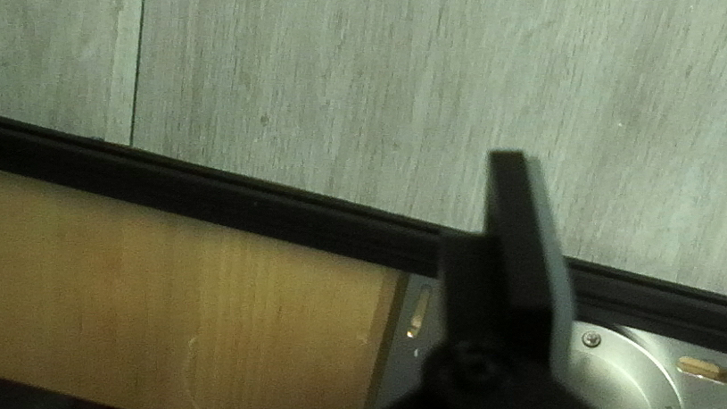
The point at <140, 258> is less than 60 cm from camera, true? Yes.
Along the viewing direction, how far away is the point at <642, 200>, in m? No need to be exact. ~0.44 m.
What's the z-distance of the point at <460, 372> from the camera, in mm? ~105 mm.
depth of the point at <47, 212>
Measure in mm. ~515 mm.
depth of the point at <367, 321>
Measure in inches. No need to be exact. ~20 in.
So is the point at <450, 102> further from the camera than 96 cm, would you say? No.
